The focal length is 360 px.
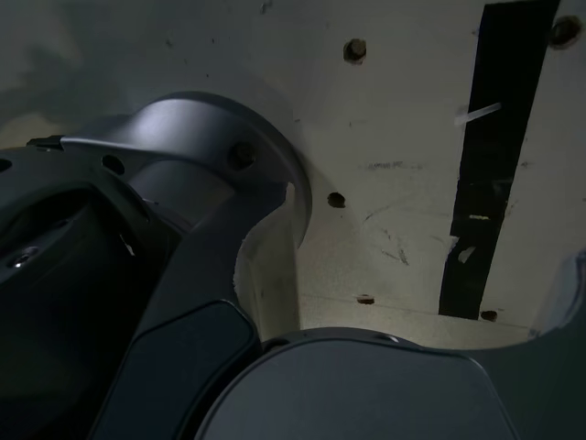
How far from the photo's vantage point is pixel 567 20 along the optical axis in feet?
0.36

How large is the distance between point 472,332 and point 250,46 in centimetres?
19.1

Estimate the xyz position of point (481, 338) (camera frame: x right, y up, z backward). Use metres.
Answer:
(0.110, -0.068, -0.205)

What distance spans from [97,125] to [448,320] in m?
0.22

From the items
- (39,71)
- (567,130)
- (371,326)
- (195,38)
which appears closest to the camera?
(567,130)

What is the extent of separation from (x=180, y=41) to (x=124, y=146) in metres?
0.05

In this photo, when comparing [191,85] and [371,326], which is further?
[371,326]

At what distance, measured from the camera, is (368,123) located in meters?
0.15

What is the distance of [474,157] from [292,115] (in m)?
0.08

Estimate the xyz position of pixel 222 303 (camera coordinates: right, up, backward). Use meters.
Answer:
(-0.014, -0.017, -0.072)

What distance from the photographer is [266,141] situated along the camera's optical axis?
0.521ft

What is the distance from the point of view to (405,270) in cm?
19.2

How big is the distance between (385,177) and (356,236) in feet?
0.13

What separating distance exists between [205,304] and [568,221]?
15.4cm

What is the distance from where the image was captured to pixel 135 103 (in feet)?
0.58

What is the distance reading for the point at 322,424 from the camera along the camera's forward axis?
5.0cm

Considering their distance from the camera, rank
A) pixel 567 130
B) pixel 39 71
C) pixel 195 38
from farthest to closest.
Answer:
1. pixel 39 71
2. pixel 195 38
3. pixel 567 130

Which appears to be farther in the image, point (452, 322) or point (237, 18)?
point (452, 322)

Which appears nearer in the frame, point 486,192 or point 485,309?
point 486,192

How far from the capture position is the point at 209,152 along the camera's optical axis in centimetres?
15.8

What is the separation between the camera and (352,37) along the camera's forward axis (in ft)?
0.43

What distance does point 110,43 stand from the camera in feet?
0.53

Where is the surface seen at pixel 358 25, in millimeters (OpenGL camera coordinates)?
(25, 70, -128)
